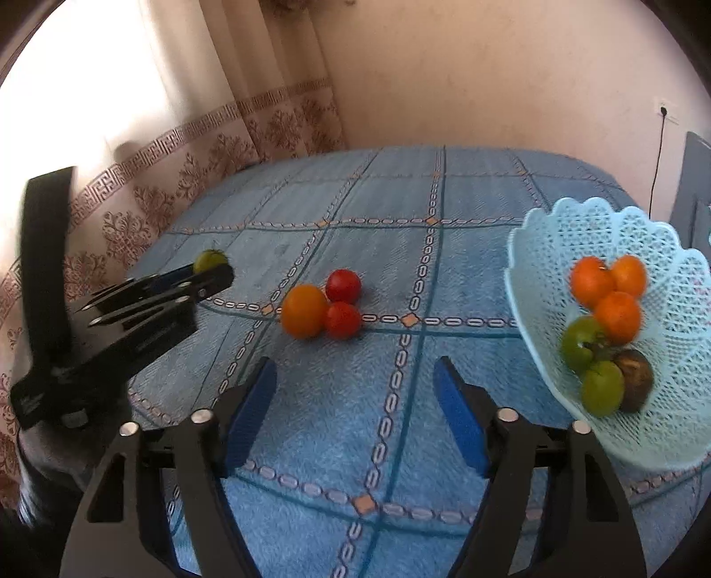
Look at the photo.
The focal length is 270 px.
Which is nearer to us in this shot, pixel (x=560, y=314) or pixel (x=540, y=194)? Tell me briefly.

Closer: pixel (x=560, y=314)

Can you tell how far pixel (x=322, y=199) is from the camera? No need to be exact. Tell me briefly.

359 millimeters or so.

Give me the depth of pixel (x=301, y=318). No need to be exact. Tell me briefly.

Estimated at 189 millimeters.

Depth estimate for pixel (x=212, y=127), please. No need to be exact. Tell me briefly.

538 millimeters, roughly.

Pixel (x=322, y=199) from pixel (x=445, y=115), distance? No need to be exact. Tell me briefly.

Around 863 millimeters.

Tell me the distance between pixel (x=212, y=127) and pixel (x=301, y=318). No need to be exact. Tell me briefly.

The distance is about 647 millimeters.

